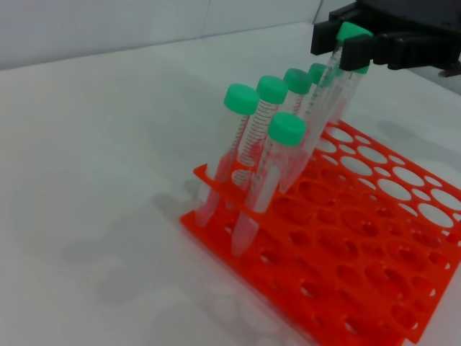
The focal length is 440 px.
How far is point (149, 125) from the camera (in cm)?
42.6
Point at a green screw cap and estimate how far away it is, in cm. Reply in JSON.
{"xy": [287, 127], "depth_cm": 24.5}
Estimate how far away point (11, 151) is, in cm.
33.8
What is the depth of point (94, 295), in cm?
25.9
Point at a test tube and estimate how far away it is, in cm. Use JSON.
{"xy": [242, 99], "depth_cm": 25.8}
